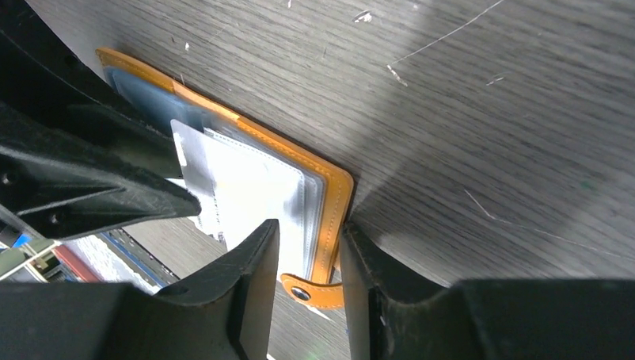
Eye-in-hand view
[INFO] d_depth(the point at <30, 85>, the point at <512, 60>): 0.07 m
[INFO] distance to the point at <39, 213> minus distance to the point at <634, 240>: 0.07 m
[INFO] the point at <243, 35> depth estimate: 0.12 m
[INFO] dist the point at <497, 165> to the point at <39, 213>: 0.19 m
[INFO] the point at <510, 250> distance to camera: 0.11 m
